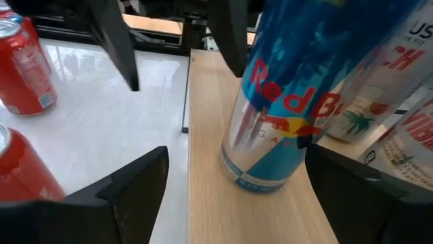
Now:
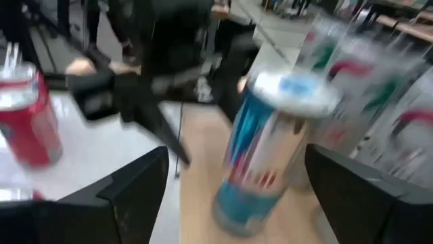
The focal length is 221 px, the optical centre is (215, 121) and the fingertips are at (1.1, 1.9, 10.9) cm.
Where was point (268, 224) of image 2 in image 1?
[289, 182]
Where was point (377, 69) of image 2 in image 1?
out of view
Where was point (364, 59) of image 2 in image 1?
out of view
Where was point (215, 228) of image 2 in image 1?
[223, 181]
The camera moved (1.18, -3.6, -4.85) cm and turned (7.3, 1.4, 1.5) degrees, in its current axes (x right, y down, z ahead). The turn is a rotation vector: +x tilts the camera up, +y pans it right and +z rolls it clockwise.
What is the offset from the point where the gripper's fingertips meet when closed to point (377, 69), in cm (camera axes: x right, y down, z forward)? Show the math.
Match in image 1: out of view, so can't triangulate
Depth: about 15.0 cm
Right of the camera: about 11.2 cm
Down from the camera: about -3.5 cm
Offset = (right, down, depth) - fingertips = (11.2, -3.5, 15.0) - (1.1, 1.9, 10.9) = (10.1, -5.4, 4.1) cm
Between the fingers? no
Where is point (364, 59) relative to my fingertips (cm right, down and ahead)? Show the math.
Match in image 1: out of view, so can't triangulate
Depth: about 15.3 cm
Right of the camera = (x - centre x) * depth / focal length = (364 - 215) * 15.3 / 221 = 10.3 cm
Down from the camera = (y - centre y) * depth / focal length = (59 - 121) * 15.3 / 221 = -4.3 cm
Offset = (right, down, depth) - fingertips = (10.3, -4.3, 15.3) - (1.1, 1.9, 10.9) = (9.2, -6.2, 4.4) cm
Between the fingers? no
